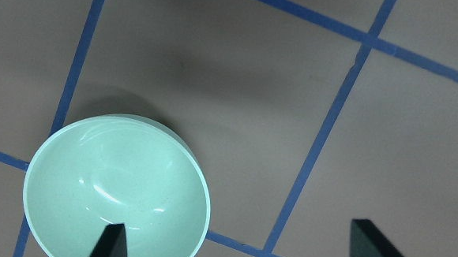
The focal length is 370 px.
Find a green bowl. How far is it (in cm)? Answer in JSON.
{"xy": [117, 199], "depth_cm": 35.4}
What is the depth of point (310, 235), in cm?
36.7
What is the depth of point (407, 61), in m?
0.323
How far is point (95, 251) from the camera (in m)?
0.125
